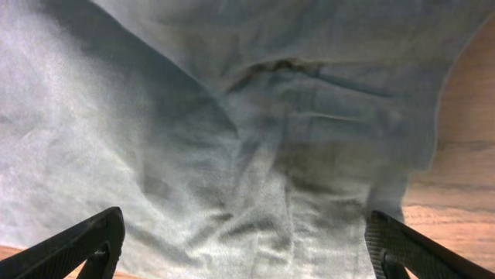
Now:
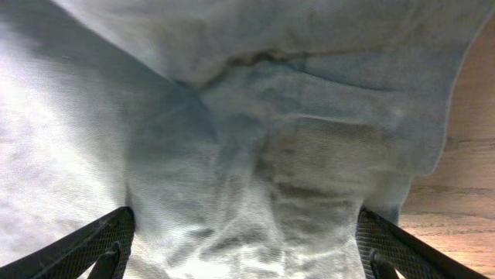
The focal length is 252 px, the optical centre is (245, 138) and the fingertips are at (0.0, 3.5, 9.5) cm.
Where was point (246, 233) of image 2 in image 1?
[261, 221]
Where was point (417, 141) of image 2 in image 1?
[413, 140]
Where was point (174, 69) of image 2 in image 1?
[206, 72]
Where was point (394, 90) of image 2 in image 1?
[393, 96]
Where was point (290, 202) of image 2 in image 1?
[302, 195]
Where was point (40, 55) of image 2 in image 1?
[91, 54]
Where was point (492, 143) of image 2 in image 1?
[471, 145]
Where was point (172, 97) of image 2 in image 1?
[202, 96]
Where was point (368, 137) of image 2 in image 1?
[372, 135]
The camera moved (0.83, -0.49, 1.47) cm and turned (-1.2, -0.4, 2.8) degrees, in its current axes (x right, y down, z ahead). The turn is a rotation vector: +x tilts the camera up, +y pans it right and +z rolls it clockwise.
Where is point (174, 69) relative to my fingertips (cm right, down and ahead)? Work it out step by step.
Match in image 1: (206, 72)
Lens distortion: small
Without the rotation = (206, 72) rotated by (1.2, 0.4, -2.8) degrees = (204, 68)
Shift in x = 204 - 174 = 30 px
Pixels from centre = 204 - 245 = -41 px
Depth = (focal length × move right - pixels from centre × move ahead) / shift = (252 × 0.83 - (-41) × 1.47) / 30 = (209.16 - (-60.27)) / 30 = 269.43 / 30 = 9.0 cm
Right of the camera = (x - centre x) × depth / focal length = (174 - 245) × 9.0 / 252 = -2.5 cm
Down from the camera = (y - centre y) × depth / focal length = (69 - 138) × 9.0 / 252 = -2.5 cm
Offset = (right, down, depth) - fingertips = (-2.5, -2.5, 9.0) - (0.0, 3.5, 9.5) = (-2.5, -6.0, -0.5) cm
Between the fingers? no
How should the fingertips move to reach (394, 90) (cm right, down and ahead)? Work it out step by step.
Match in image 1: (393, 96)
Lens distortion: small
Without the rotation = (393, 96) rotated by (1.2, 0.4, -2.8) degrees = (394, 83)
Shift in y = 83 - 90 = -7 px, too small to triangulate
Depth by eye ≈ 7.7 cm
Right of the camera = (x - centre x) × depth / focal length = (394 - 245) × 7.7 / 252 = 4.6 cm
Down from the camera = (y - centre y) × depth / focal length = (90 - 138) × 7.7 / 252 = -1.5 cm
Offset = (right, down, depth) - fingertips = (4.6, -1.5, 7.7) - (0.0, 3.5, 9.5) = (4.6, -5.0, -1.8) cm
Between the fingers? no
